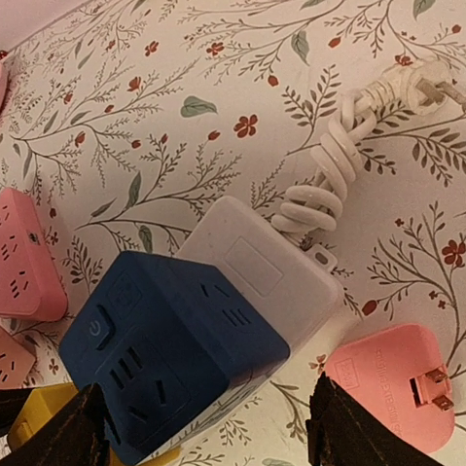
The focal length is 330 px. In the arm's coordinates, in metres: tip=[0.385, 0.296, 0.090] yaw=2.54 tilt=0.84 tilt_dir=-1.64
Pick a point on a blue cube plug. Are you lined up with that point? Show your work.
Blue cube plug: at (169, 340)
Where the gripper would land if lowered vertically: (209, 401)
Offset right in the image: about -0.009 m
Offset up in the image: about 0.020 m
Image right, in the arm's axes = (cos(yaw), sin(yaw)) = (cos(2.54), sin(2.54)) = (-0.824, 0.566)
Image up, in the arm's axes = (-sin(yaw), cos(yaw)) = (-0.566, -0.824)
Move = offset right * image right + offset up * image up = -0.009 * (-0.824, 0.566) + 0.020 * (-0.566, -0.824) = (-0.004, -0.022) m
Target = tip + move = (0.385, 0.296) + (-0.004, -0.022) = (0.381, 0.274) m
Distance to move = sqrt((-0.004)^2 + (-0.022)^2) = 0.022 m
Lined up (within 0.02 m)? 0.022 >= 0.02, so no
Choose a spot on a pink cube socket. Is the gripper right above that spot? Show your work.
Pink cube socket: at (14, 282)
Where the gripper would land if lowered vertically: (209, 401)
Offset right in the image: about -0.213 m
Offset up in the image: about 0.052 m
Image right, in the arm's axes = (cos(yaw), sin(yaw)) = (cos(2.54), sin(2.54)) = (-0.824, 0.566)
Image up, in the arm's axes = (-sin(yaw), cos(yaw)) = (-0.566, -0.824)
Move = offset right * image right + offset up * image up = -0.213 * (-0.824, 0.566) + 0.052 * (-0.566, -0.824) = (0.146, -0.163) m
Target = tip + move = (0.385, 0.296) + (0.146, -0.163) = (0.531, 0.133) m
Distance to move = sqrt(0.146^2 + (-0.163)^2) = 0.219 m
Lined up (within 0.02 m)? 0.219 >= 0.02, so no
